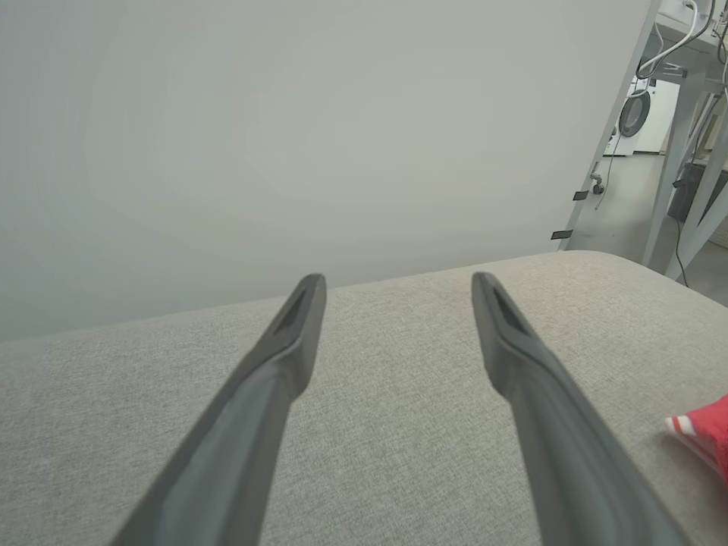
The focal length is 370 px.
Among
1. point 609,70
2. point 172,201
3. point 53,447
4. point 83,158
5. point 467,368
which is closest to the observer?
point 53,447

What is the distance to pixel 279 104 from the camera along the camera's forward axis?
466mm

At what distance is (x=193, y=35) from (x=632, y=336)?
562 millimetres

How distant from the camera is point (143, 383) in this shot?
0.26 meters

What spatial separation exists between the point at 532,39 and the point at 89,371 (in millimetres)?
683

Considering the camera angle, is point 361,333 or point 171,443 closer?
point 171,443

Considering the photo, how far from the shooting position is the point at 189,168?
1.540 ft

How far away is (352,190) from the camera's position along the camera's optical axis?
56.5 centimetres

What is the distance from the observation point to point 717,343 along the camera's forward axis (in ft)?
1.18

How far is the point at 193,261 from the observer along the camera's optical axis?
0.53 metres

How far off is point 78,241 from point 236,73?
0.944ft

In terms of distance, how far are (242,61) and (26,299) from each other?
0.41 meters

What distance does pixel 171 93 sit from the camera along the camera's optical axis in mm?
421

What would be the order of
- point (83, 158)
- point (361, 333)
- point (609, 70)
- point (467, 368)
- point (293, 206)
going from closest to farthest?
point (467, 368)
point (361, 333)
point (83, 158)
point (293, 206)
point (609, 70)

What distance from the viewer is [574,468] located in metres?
0.06

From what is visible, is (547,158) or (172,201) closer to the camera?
(172,201)

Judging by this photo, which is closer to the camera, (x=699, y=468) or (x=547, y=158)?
(x=699, y=468)

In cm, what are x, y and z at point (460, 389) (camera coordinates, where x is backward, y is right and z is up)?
(-26.9, 7.1, -8.5)

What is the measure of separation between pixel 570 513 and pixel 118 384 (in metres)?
0.28

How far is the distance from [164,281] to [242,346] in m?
0.30

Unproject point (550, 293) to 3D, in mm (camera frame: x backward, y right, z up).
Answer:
(-421, 219, -23)

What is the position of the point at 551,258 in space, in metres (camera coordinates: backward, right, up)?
(-0.535, 0.281, 0.022)

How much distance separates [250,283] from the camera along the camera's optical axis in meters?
0.58
